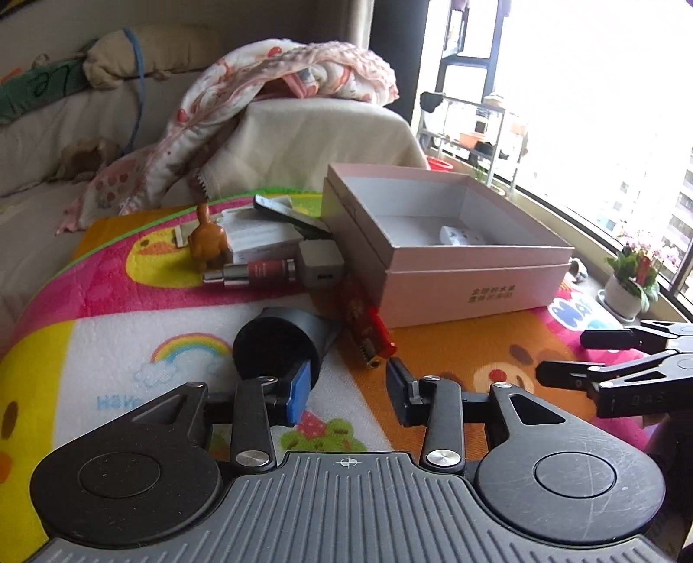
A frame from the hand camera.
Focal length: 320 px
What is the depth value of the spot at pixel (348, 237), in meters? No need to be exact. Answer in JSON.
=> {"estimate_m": 0.28}
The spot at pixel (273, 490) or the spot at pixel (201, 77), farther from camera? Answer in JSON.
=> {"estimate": "spot at pixel (201, 77)"}
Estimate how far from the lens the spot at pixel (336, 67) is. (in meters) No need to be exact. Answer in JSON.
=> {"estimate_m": 0.42}
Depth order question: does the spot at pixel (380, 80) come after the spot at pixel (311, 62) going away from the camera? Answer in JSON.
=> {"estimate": true}
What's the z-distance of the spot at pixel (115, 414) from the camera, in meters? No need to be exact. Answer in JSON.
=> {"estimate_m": 0.14}
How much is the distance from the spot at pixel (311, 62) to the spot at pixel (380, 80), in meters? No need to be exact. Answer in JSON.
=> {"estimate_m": 0.15}
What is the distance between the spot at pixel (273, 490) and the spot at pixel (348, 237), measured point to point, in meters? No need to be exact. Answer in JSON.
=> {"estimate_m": 0.24}
